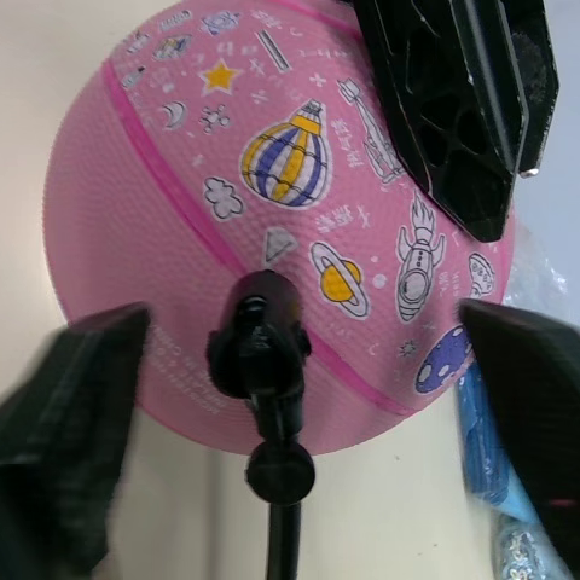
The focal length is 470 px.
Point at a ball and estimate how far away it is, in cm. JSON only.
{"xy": [225, 151], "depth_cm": 10.2}
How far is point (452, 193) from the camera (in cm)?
10.7
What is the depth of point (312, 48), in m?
0.11
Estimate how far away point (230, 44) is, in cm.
11.0
